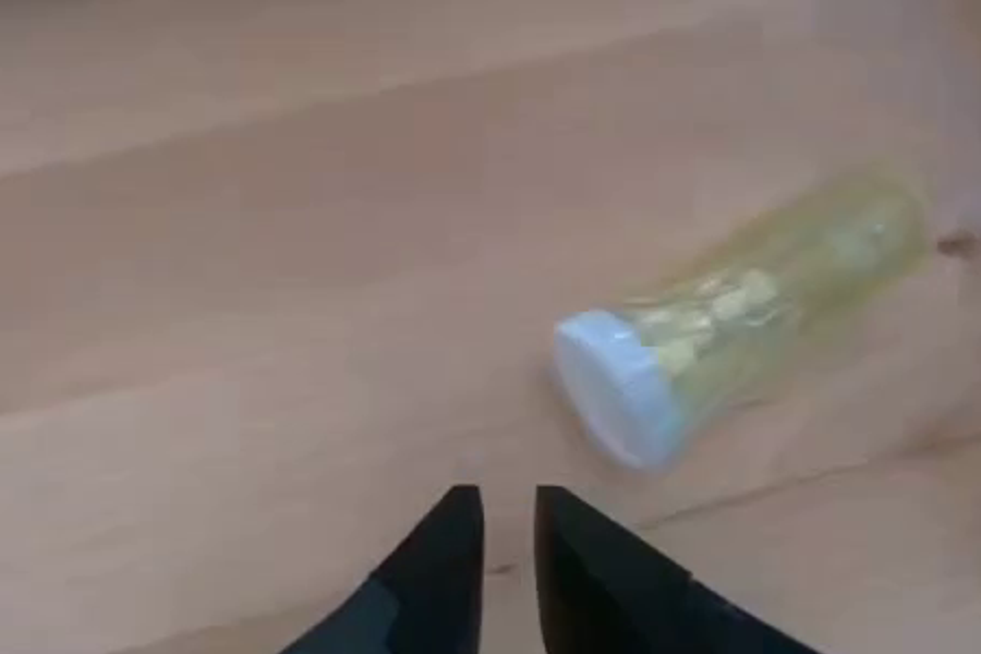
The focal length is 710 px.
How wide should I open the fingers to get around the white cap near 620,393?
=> Roughly 0.6 inches.
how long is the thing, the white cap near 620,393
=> close to 1.2 inches
